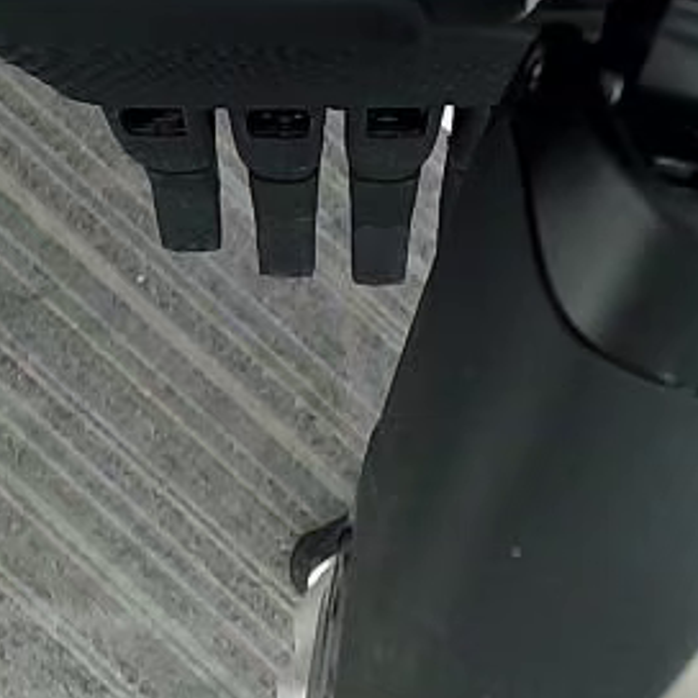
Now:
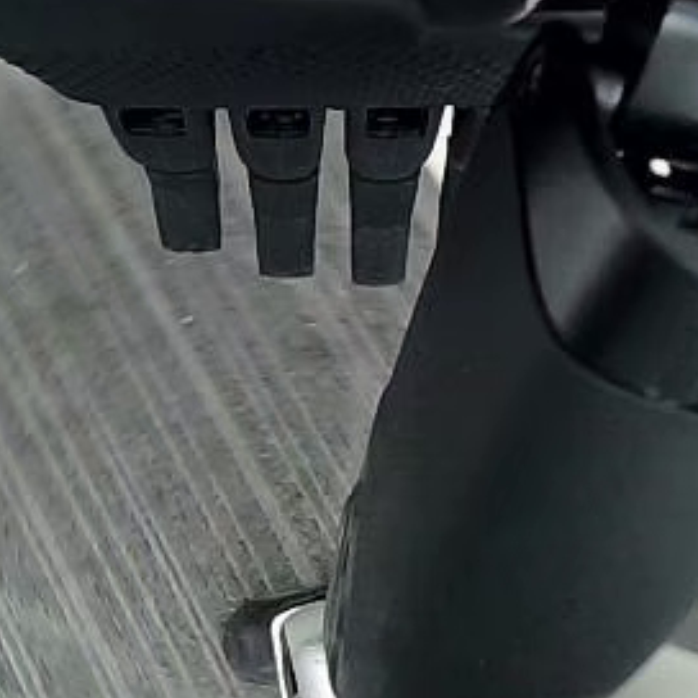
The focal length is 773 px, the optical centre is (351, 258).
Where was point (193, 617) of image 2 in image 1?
[247, 566]
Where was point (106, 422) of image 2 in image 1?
[96, 409]
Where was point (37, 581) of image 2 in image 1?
[86, 587]
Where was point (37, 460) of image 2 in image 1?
[40, 469]
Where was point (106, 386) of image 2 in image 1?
[84, 374]
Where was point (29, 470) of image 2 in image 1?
[36, 481]
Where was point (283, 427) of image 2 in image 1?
[276, 358]
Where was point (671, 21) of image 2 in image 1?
on the gripper
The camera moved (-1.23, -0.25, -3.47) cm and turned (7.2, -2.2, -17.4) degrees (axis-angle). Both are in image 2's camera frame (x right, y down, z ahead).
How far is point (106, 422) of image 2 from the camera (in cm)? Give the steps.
In image 1: (96, 409)
Lens distortion: small
Corrected for the turn = (96, 409) rotated by (-7.2, 2.2, 17.4) degrees = (73, 428)
Disparity in x = 73 - 106 = -33 px
Pixels from centre = 73 - 351 = -278 px
Depth = (focal length · move right - pixels from centre · move ahead) / disparity = (773 · (-1.23) - (-278) · (-3.47)) / (-33) = (-950.79 - 964.66) / (-33) = -1915.45 / (-33) = 58.0 cm
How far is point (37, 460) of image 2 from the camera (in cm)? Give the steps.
In image 1: (40, 469)
Lens distortion: small
Corrected for the turn = (40, 469) rotated by (-7.2, 2.2, 17.4) degrees = (-1, 469)
Disparity in x = -1 - 37 = -38 px
Pixels from centre = -1 - 351 = -352 px
Depth = (focal length · move right - pixels from centre · move ahead) / disparity = (773 · (-1.23) - (-352) · (-3.47)) / (-38) = (-950.79 - 1221.44) / (-38) = -2172.23 / (-38) = 57.2 cm
